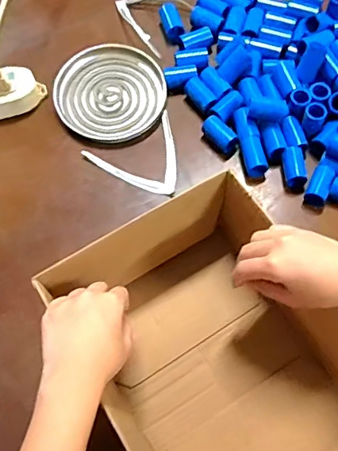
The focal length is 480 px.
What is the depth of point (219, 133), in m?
0.618
